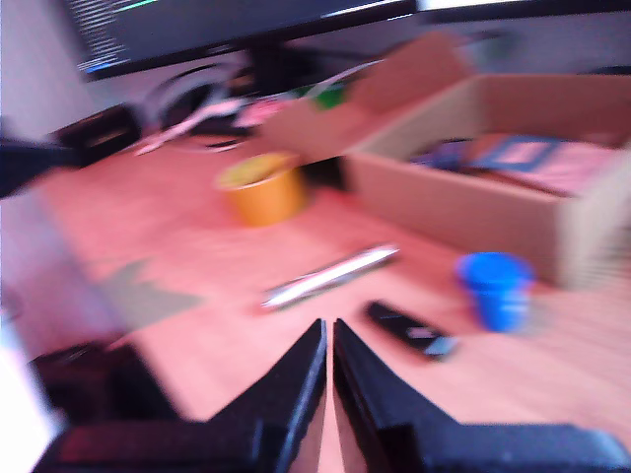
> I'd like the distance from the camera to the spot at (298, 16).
approx. 65.9cm
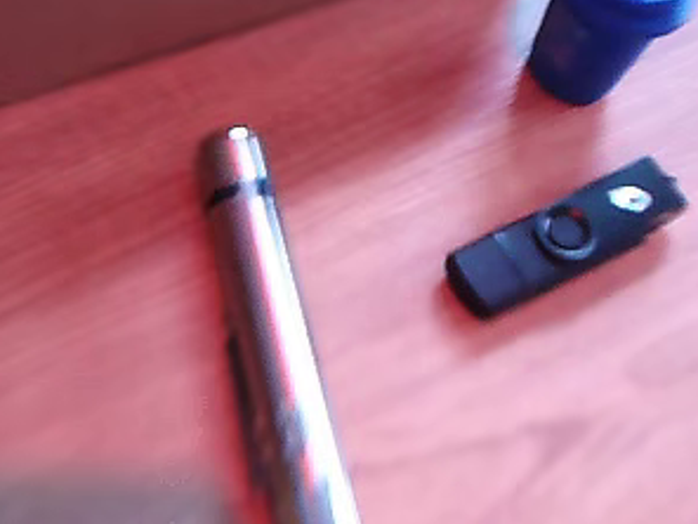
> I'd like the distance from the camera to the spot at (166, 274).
approx. 24.7cm
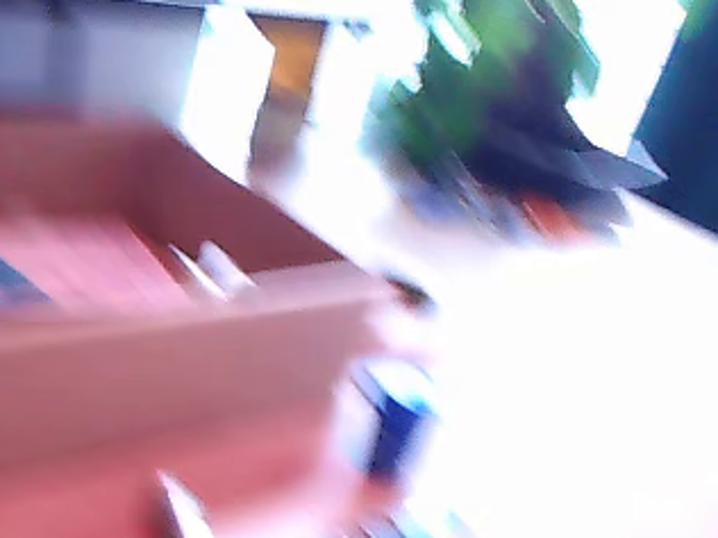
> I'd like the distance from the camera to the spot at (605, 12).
approx. 85.5cm
